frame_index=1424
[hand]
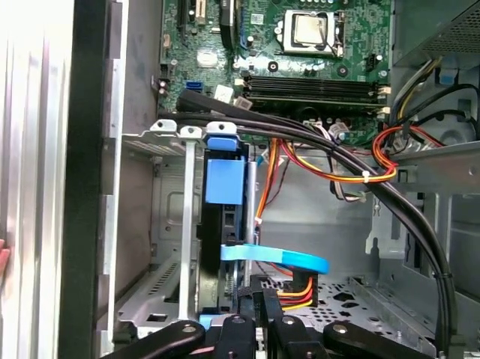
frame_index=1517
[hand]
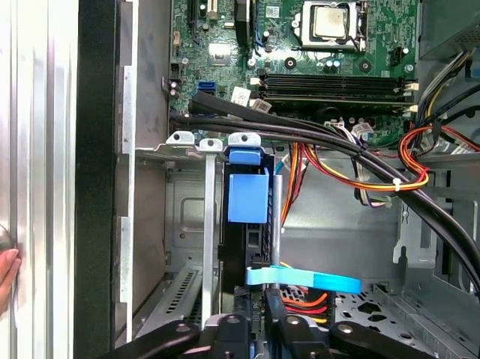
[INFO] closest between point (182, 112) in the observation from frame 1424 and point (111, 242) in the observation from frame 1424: point (111, 242) in the observation from frame 1424
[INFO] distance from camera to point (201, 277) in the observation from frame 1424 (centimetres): 17.7
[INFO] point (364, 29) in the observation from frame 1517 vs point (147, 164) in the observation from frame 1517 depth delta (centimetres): 4.7
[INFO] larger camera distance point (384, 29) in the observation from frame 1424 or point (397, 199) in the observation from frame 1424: point (384, 29) in the observation from frame 1424
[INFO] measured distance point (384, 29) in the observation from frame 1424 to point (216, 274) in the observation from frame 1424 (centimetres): 31.3
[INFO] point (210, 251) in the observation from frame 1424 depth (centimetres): 17.8
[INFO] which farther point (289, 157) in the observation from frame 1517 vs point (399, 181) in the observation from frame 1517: point (289, 157) in the observation from frame 1517
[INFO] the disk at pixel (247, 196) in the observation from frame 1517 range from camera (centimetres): 15.8
